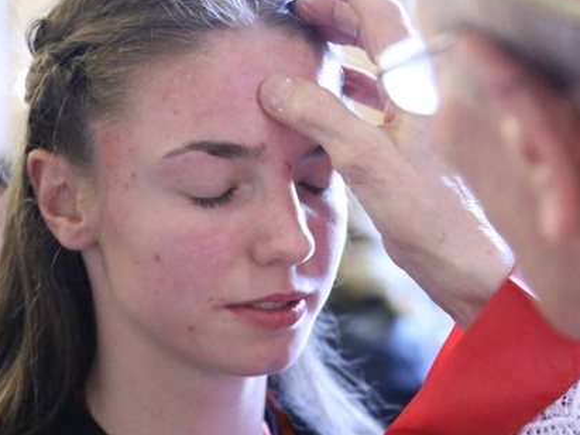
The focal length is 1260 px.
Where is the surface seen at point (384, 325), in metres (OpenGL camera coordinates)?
(0.20, -0.23, -2.73)

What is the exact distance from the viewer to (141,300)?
1.45 m

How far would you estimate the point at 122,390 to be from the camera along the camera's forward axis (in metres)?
1.55

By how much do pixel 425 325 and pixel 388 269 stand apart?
218 mm

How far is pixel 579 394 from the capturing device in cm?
130

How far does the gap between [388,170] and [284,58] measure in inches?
8.8

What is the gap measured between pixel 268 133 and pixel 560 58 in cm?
71

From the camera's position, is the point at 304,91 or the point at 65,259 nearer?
the point at 304,91

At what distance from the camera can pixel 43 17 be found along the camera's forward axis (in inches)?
64.5

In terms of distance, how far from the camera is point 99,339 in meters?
1.60

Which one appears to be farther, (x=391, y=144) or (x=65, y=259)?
(x=65, y=259)

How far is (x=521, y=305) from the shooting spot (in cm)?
130

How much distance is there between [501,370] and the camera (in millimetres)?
1293

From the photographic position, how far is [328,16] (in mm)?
1541

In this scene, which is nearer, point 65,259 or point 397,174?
point 397,174

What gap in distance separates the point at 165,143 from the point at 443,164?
0.31m

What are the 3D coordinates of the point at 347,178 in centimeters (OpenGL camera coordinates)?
(6, 4, -137)

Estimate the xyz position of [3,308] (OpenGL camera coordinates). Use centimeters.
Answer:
(-38, -12, -168)

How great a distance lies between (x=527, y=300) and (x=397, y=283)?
70.1 inches

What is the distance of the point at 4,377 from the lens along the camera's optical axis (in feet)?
5.38

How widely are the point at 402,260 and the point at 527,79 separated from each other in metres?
0.65
